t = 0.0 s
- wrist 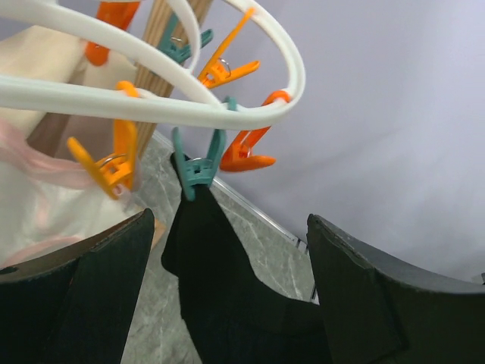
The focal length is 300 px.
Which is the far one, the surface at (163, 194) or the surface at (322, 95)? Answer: surface at (163, 194)
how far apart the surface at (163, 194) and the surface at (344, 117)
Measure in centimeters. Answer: 41.8
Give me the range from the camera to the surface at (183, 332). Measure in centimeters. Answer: 52.8
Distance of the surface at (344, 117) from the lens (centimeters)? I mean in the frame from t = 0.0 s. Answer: 58.9
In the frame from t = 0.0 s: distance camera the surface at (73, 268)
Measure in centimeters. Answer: 8.1
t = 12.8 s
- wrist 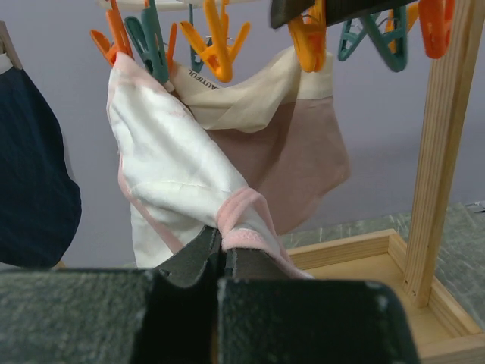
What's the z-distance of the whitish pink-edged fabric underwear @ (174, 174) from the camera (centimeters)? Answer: 14.2
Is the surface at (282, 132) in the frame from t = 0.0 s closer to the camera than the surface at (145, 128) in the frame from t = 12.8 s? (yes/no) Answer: no
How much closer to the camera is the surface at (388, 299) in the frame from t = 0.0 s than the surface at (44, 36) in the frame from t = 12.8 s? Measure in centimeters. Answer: 42.8
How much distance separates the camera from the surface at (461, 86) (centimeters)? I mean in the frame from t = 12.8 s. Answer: 29.9
